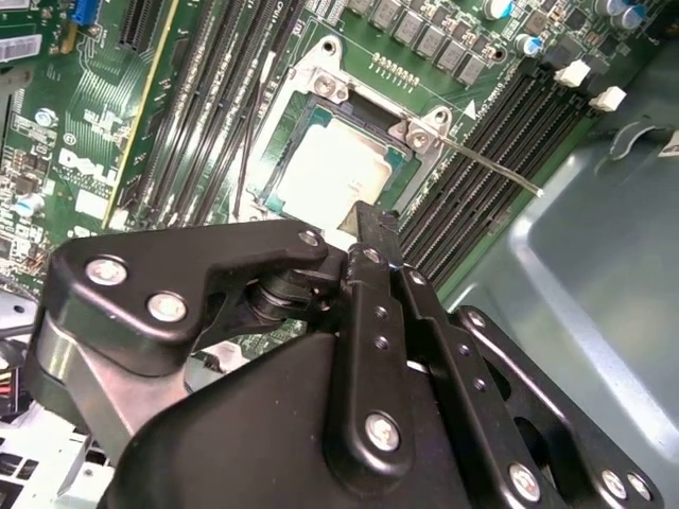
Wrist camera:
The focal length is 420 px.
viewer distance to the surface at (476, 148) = 18.9 cm.
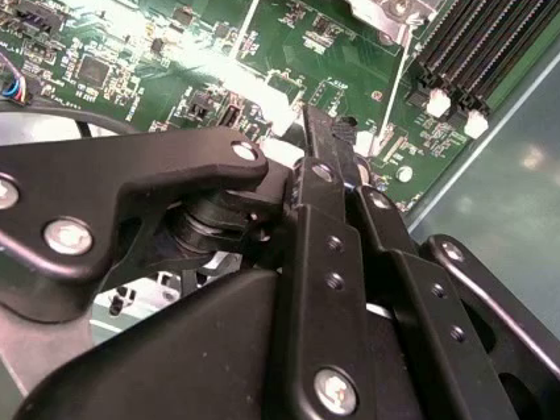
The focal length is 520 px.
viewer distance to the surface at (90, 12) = 20.1 cm.
